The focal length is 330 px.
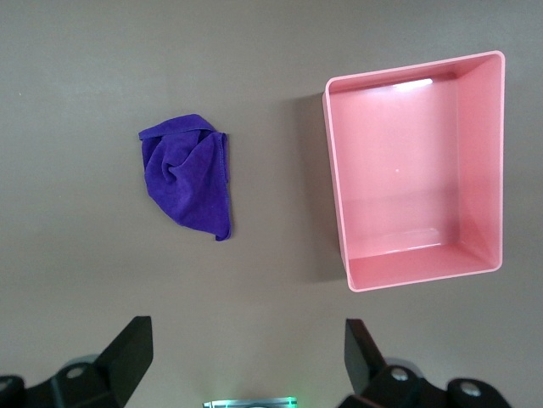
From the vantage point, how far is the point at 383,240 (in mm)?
598

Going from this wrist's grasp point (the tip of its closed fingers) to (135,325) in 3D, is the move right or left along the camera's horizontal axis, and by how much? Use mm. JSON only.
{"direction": "left", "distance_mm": 47}

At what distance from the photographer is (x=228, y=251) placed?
1.996ft

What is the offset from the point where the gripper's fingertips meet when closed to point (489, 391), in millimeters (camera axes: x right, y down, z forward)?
(73, -6, -69)

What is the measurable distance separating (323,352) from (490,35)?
635 millimetres

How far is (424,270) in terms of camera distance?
1.741ft

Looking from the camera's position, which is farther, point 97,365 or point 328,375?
point 328,375

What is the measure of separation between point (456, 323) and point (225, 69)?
2.107ft

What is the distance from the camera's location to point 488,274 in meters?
0.619

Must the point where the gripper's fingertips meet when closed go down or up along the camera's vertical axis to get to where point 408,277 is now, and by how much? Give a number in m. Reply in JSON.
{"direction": "down", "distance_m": 0.055}

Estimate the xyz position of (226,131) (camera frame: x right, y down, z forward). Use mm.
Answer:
(-80, -125, 556)

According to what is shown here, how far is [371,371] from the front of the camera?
11.3 cm

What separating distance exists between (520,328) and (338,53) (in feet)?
2.085

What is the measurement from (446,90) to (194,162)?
430 mm

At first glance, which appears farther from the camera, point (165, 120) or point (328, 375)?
point (328, 375)

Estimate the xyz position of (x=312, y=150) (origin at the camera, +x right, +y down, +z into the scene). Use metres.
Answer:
(0.067, -0.094, 0.562)

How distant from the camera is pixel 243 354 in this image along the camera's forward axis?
66.3 cm

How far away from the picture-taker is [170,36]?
518 millimetres

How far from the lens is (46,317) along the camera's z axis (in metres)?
0.640

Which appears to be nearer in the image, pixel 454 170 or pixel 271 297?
pixel 454 170

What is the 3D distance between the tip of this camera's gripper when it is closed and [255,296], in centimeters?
48.1

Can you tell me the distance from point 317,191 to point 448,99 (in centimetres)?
26.4

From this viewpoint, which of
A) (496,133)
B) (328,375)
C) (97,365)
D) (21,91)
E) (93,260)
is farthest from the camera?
(328,375)

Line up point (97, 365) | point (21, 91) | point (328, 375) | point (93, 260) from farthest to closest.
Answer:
point (328, 375) → point (93, 260) → point (21, 91) → point (97, 365)

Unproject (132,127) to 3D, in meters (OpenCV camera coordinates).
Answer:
(-0.239, -0.131, 0.554)

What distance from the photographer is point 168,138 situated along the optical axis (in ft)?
1.737

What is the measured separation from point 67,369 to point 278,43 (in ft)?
1.721
